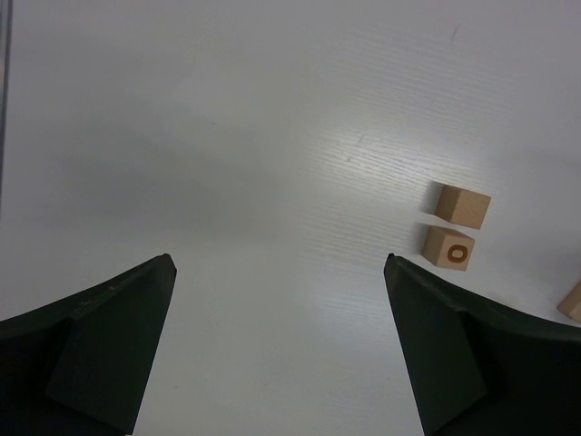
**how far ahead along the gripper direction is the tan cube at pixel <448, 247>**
Still 9.5 centimetres.

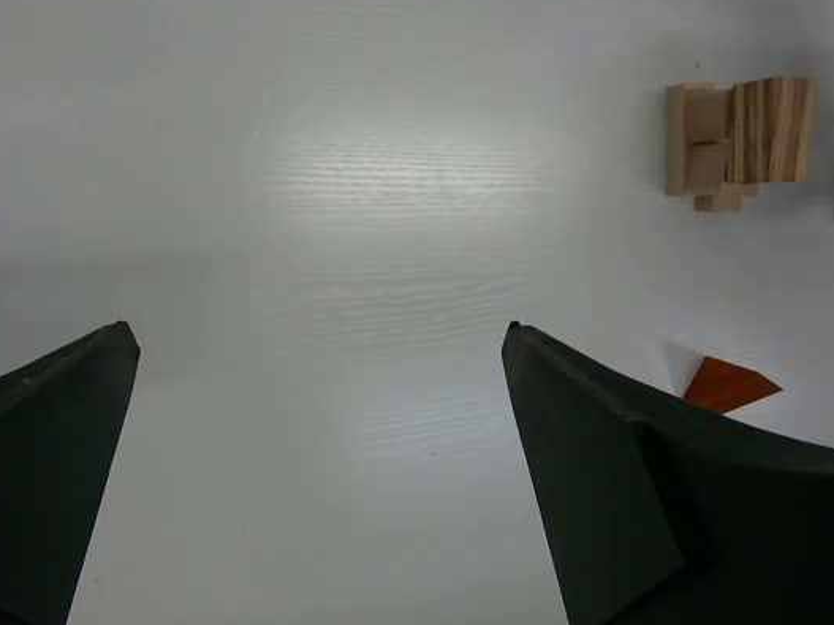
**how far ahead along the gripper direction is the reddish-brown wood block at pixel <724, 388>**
Still 12.4 centimetres.

